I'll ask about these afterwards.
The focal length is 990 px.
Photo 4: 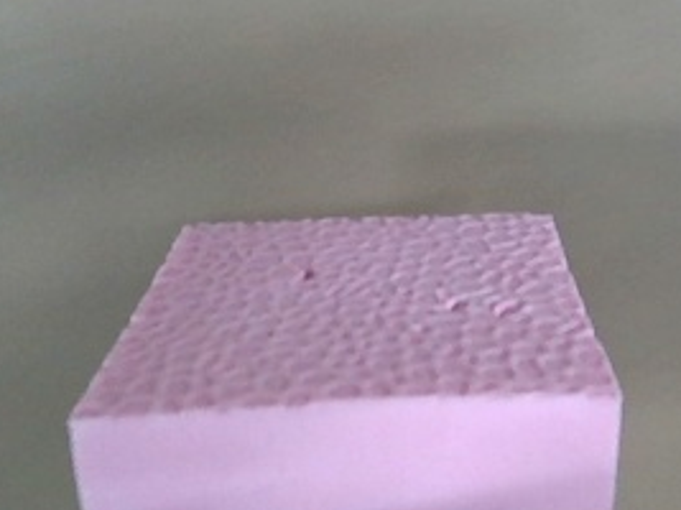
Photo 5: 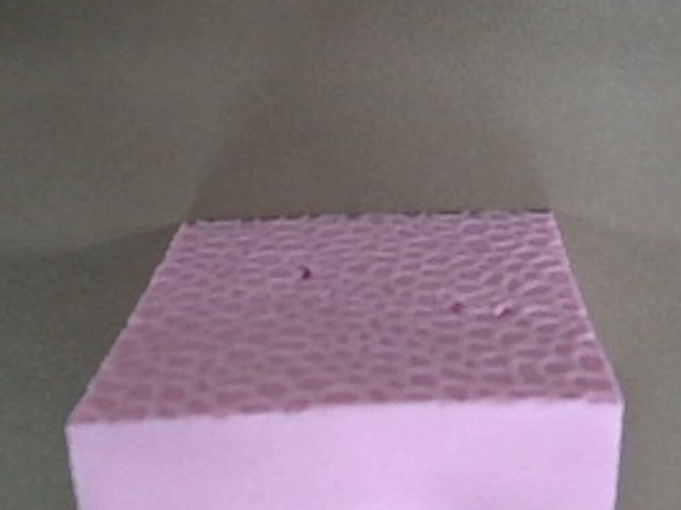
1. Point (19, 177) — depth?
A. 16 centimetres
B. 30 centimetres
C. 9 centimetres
A
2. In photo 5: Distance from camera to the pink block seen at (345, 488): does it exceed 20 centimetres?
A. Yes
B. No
B
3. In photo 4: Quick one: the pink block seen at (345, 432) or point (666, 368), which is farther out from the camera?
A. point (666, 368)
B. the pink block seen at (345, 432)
A
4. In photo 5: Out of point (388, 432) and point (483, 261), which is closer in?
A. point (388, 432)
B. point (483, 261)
A
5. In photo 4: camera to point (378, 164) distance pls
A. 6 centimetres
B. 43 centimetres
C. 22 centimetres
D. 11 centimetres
C
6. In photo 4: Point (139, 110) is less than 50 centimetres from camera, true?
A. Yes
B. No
A
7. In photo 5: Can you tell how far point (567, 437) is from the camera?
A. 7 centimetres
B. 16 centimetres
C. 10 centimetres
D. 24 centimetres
C
